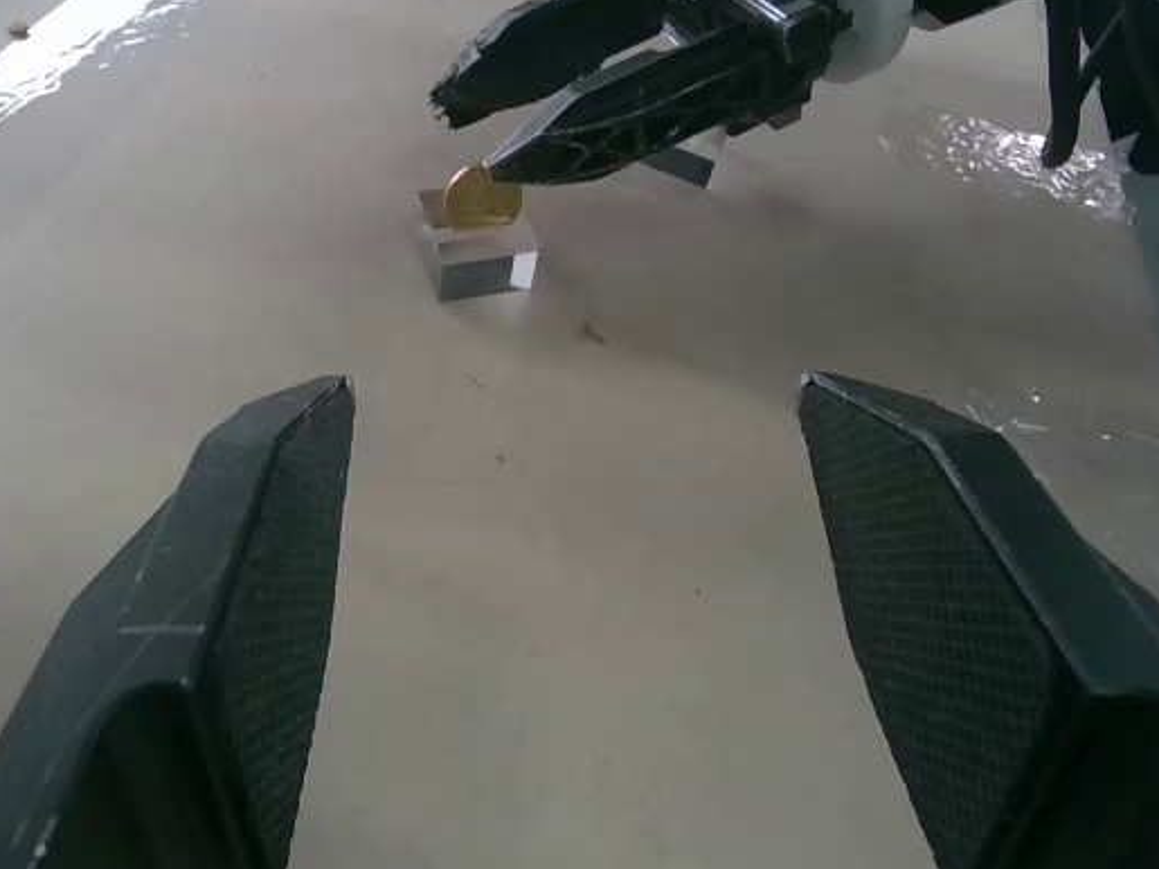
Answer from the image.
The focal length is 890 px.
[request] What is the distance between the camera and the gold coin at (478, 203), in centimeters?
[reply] 25.1
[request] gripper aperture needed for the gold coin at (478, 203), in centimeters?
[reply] 2.2
